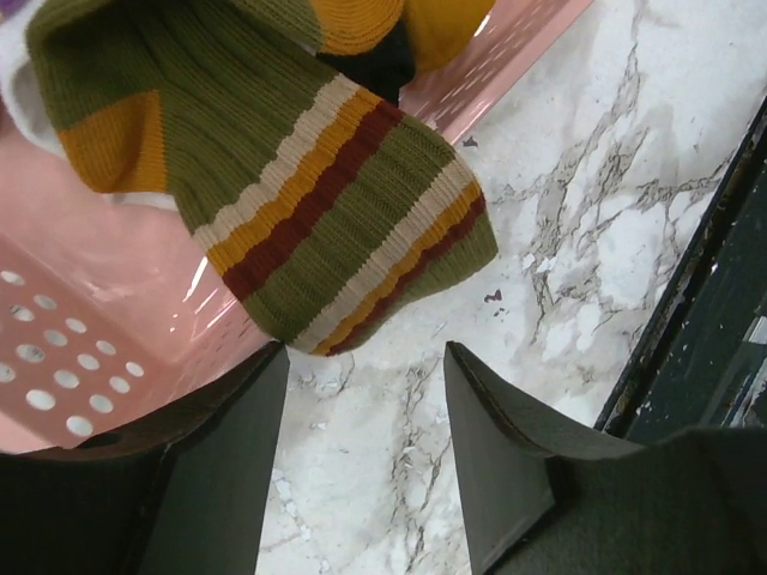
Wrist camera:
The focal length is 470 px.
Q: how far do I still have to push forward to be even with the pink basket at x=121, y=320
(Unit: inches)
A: Approximately 1.9 inches
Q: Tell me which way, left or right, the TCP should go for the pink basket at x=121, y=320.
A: Left
